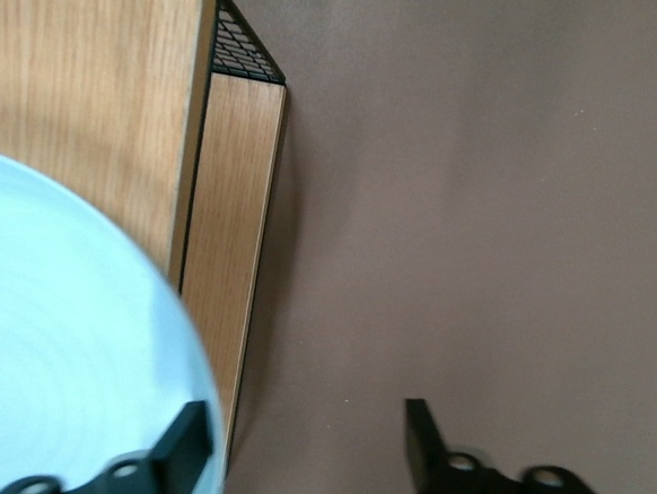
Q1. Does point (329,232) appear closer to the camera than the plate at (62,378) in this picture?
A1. no

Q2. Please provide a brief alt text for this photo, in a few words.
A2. Light blue plate beside wooden panels

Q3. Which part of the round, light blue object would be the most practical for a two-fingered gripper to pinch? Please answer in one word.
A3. Rim

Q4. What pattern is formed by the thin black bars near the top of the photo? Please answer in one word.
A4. Grid

